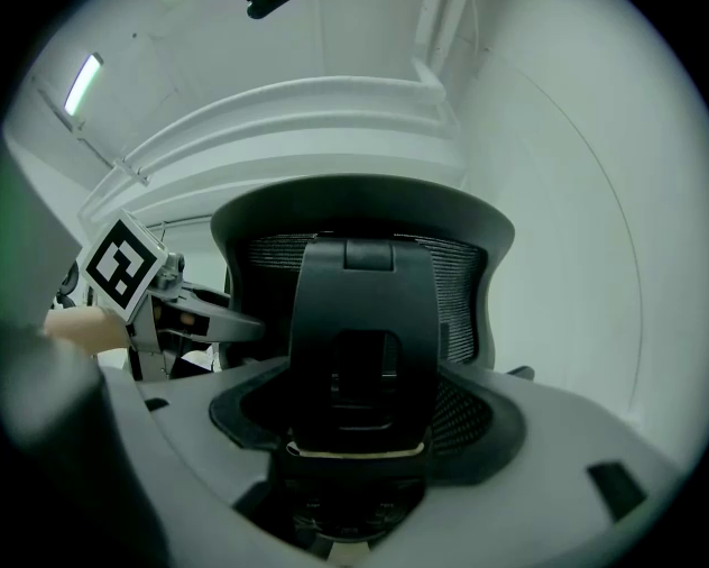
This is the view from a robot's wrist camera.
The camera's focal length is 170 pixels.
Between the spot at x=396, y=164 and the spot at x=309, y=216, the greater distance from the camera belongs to the spot at x=396, y=164.
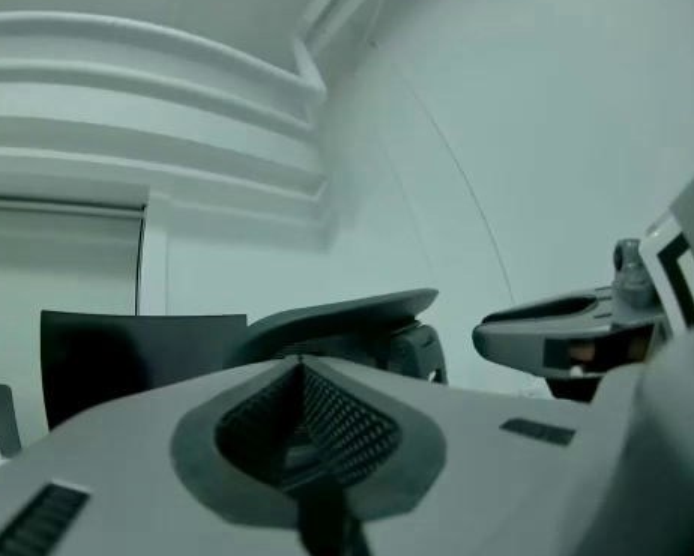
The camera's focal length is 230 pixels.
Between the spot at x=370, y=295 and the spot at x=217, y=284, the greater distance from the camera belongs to the spot at x=370, y=295.
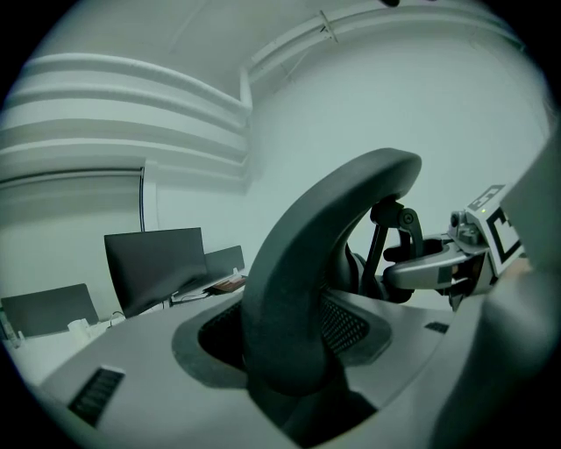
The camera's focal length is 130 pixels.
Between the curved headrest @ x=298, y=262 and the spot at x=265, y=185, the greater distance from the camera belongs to the spot at x=265, y=185.
